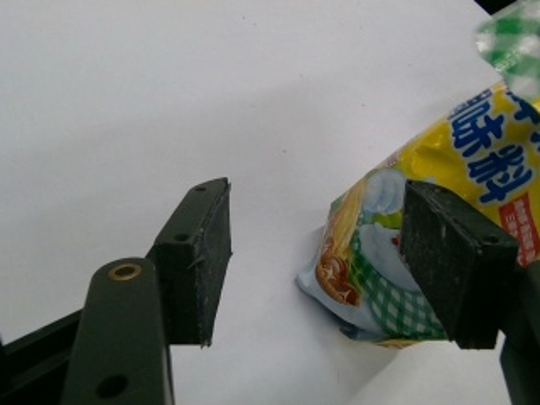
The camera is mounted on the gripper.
Query: Please verify whether the lens is less than 50 centimetres from the point at 405,378. True or false?
Result: True.
Query: What's the depth of the point at 309,345 in this frame?
Result: Approx. 20.0 centimetres.
Query: How far are the point at 468,252 and the point at 390,122 from each other?
Result: Approx. 28.4 centimetres.
Query: Depth estimate for the point at 493,102, please.
Result: Approx. 14.4 centimetres.
Query: Distance of the point at 390,122 from the lens?
Result: Approx. 33.4 centimetres.
Query: Let me check the distance from the point at 520,313 to the point at 309,345.
Result: Approx. 14.6 centimetres.
Query: Depth estimate for the point at 468,252, please.
Result: Approx. 7.2 centimetres.
Query: depth from camera for the point at 520,313
Result: Approx. 6.8 centimetres.
